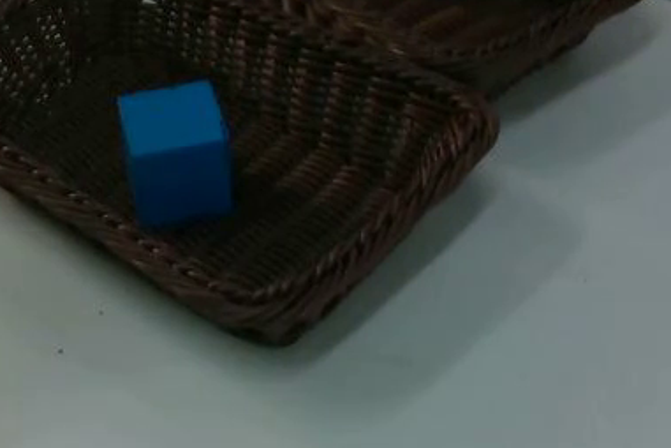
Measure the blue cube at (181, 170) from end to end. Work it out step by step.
Actual span ≈ 6.7 cm
Edges: (166, 88), (190, 219)
Span in the image = √((190 - 166)² + (219 - 88)²) = 133 px
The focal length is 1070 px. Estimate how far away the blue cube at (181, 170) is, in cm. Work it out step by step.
Distance = focal length · actual span / span in the image = 1070 · 6.7 / 133 = 53.9 cm
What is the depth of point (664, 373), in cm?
50.1
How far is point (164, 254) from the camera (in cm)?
48.3
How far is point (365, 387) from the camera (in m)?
0.504
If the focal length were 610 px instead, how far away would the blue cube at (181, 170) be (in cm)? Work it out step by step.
Distance = focal length · actual span / span in the image = 610 · 6.7 / 133 = 30.7 cm
